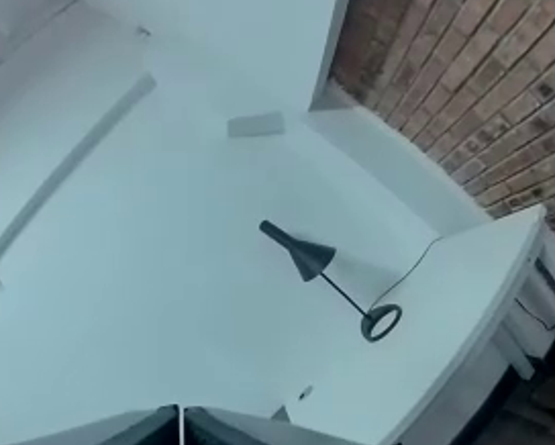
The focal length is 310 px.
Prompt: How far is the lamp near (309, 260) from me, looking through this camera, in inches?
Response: 35.5 in.

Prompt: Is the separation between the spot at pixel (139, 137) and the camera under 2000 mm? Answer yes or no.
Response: Yes.

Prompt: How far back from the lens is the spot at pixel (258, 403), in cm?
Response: 97.2 cm.

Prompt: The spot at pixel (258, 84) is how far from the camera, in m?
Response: 1.116 m.

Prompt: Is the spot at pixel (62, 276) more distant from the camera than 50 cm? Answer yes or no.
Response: Yes.

